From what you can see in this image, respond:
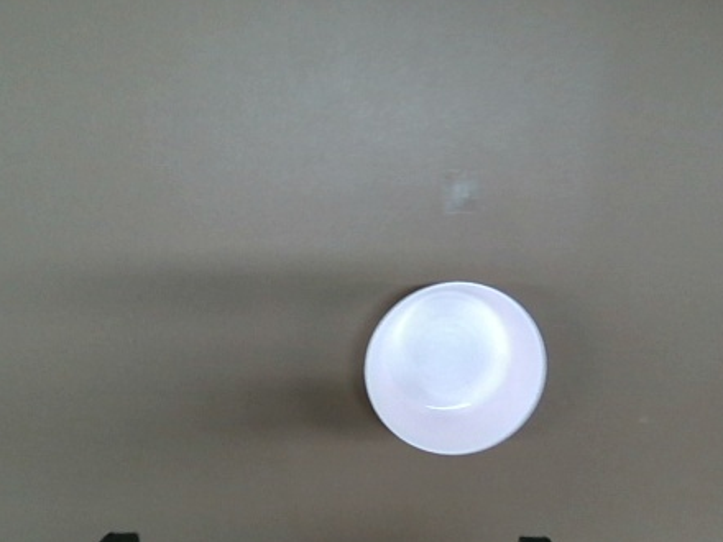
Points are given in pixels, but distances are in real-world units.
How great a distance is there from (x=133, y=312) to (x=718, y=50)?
1.453ft

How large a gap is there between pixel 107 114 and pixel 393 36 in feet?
0.65

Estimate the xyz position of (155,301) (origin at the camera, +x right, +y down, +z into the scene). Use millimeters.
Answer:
(-146, 22, 452)

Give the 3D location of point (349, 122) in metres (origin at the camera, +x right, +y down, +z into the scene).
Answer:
(-0.008, -0.100, 0.436)

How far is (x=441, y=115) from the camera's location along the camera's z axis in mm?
438

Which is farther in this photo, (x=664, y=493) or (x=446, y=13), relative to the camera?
(x=664, y=493)

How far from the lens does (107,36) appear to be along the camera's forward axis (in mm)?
424

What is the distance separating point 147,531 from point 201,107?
317mm

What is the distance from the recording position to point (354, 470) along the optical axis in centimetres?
47.6

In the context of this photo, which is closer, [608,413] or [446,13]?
[446,13]

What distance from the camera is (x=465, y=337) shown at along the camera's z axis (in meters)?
0.46

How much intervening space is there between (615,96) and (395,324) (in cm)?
21.8

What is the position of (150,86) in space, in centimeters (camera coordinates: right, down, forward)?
(-13.9, -12.2, 42.9)

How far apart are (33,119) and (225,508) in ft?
1.01

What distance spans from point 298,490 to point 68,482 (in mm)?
172

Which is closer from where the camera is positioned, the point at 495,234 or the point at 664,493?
the point at 495,234

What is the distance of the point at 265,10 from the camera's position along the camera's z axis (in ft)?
1.39

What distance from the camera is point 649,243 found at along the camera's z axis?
45.5 centimetres

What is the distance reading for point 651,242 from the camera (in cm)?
45.5

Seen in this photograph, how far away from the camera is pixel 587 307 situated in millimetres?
462

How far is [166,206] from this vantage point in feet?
1.45
